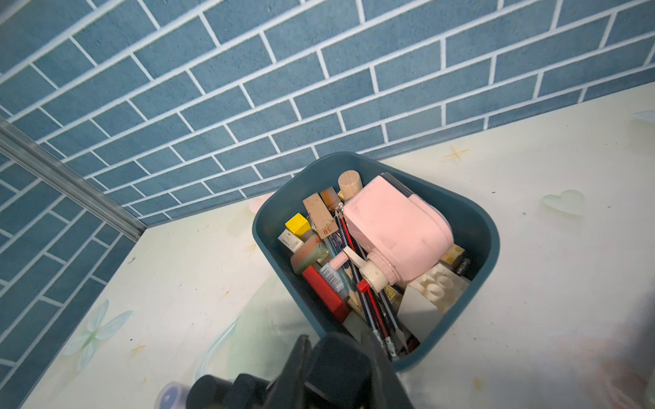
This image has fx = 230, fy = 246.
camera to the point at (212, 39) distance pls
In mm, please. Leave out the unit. 310
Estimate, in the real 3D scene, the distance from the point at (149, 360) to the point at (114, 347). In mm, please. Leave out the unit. 87
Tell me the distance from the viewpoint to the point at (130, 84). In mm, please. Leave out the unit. 352
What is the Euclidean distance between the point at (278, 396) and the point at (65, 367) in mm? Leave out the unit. 500
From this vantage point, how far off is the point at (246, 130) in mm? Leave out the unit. 397
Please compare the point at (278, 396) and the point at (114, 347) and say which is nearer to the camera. point at (278, 396)
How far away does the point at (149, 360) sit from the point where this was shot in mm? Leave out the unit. 296
